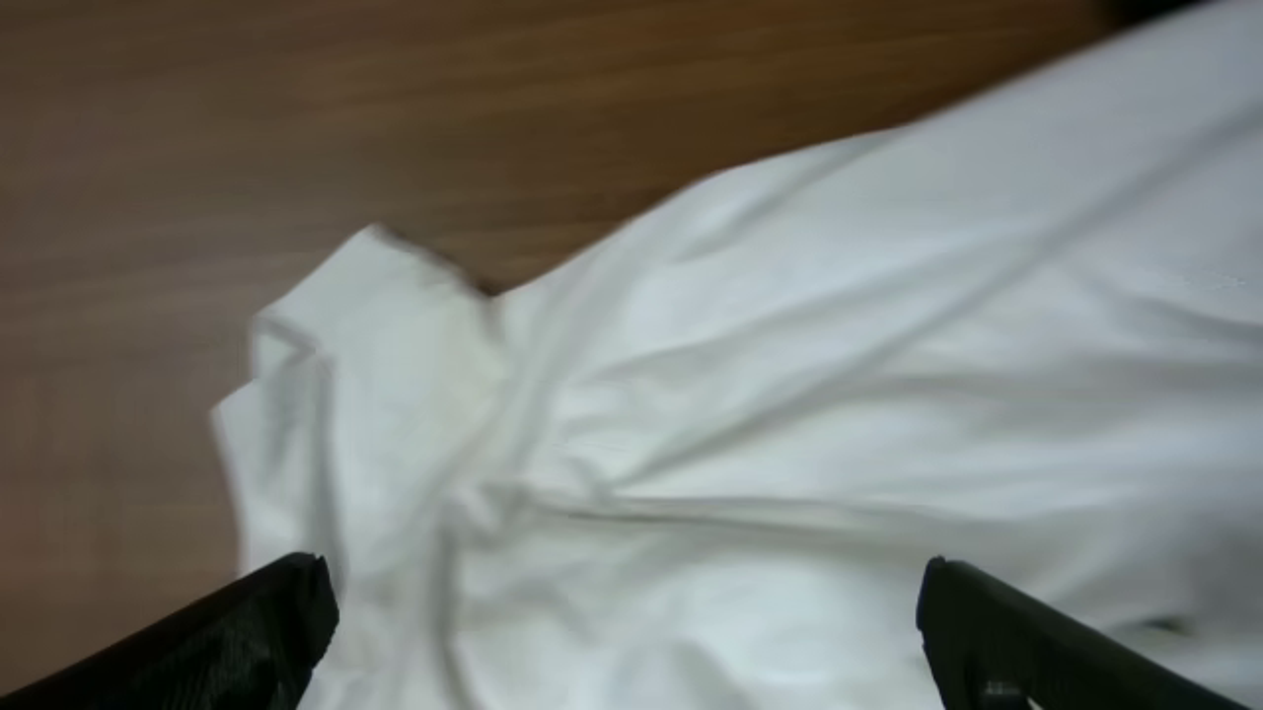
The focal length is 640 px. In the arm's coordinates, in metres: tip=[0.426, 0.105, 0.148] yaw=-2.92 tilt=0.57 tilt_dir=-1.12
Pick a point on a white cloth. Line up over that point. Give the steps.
White cloth: at (628, 472)
Going straight down, the gripper lands at: (685, 491)
Error right in the picture ~ -0.022 m
Error up in the picture ~ 0.007 m
Picture right, in the arm's axes = (cos(yaw), sin(yaw)) = (cos(-2.92), sin(-2.92)) = (-0.976, -0.220)
Picture up, in the arm's axes = (-sin(yaw), cos(yaw)) = (0.220, -0.976)
Move = error right * picture right + error up * picture up = -0.022 * (-0.976, -0.220) + 0.007 * (0.220, -0.976) = (0.023, -0.002) m
Goal = tip + move = (0.426, 0.105) + (0.023, -0.002) = (0.449, 0.103) m
Length of the move = sqrt(0.023**2 + (-0.002)**2) = 0.023 m
Lined up already (within 0.02 m)? 0.023 >= 0.02, so no
